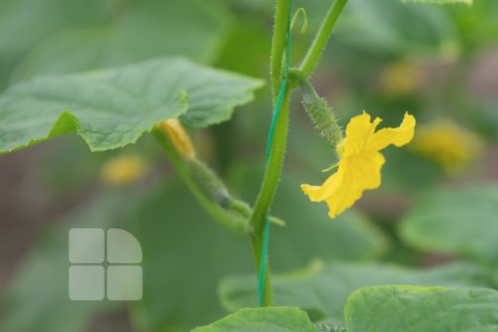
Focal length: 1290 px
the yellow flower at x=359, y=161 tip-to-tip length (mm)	50
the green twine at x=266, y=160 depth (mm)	604
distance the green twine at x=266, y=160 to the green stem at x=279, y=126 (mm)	36
